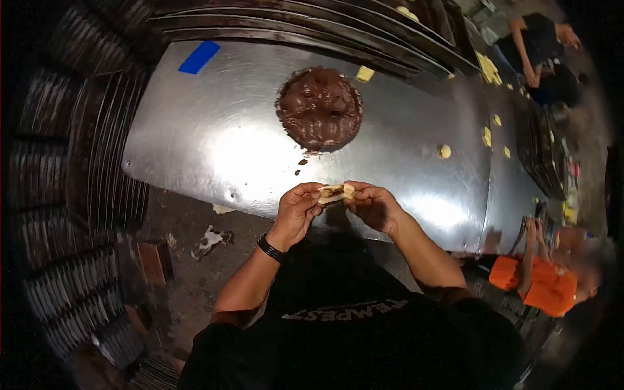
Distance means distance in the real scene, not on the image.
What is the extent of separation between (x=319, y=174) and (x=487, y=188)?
2.071ft

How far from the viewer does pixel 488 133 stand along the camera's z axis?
52.9cm

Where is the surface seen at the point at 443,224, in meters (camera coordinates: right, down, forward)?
(0.373, 0.097, 0.495)

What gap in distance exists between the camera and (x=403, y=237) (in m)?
0.338

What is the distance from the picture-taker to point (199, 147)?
41.3 centimetres

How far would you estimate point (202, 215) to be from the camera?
44.95 inches

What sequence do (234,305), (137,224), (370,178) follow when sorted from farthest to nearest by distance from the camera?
(137,224), (370,178), (234,305)

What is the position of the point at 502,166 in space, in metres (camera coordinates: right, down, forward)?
(0.784, -0.103, 0.556)

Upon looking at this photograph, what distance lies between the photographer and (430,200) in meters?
0.487

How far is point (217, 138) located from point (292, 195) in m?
0.235

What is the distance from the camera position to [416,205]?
480 mm

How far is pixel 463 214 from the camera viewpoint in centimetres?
50.8

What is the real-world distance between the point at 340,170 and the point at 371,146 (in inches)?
4.01

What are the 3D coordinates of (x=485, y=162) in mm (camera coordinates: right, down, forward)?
(623, -107, 533)

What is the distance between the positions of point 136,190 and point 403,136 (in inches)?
58.05

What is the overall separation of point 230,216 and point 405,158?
1084 millimetres

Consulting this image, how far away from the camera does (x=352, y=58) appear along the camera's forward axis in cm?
44.8

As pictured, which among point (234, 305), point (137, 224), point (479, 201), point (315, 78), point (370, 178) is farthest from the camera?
point (137, 224)

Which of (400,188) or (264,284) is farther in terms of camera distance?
(400,188)

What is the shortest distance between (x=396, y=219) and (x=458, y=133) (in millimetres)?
422

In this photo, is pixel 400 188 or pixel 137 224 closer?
pixel 400 188

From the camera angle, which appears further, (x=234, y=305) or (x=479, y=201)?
(x=479, y=201)

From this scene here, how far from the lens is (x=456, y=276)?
0.930ft
